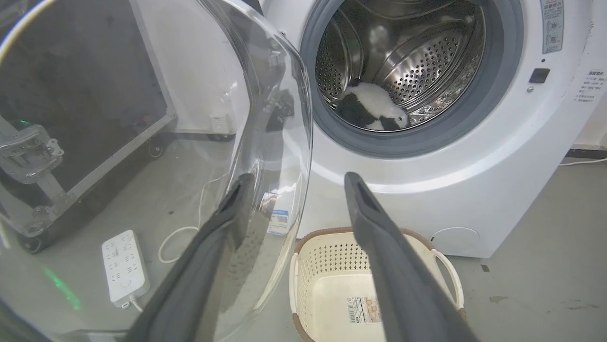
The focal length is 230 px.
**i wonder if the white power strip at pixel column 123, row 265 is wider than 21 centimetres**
No

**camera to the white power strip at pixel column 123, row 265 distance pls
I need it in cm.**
Close to 64 centimetres.

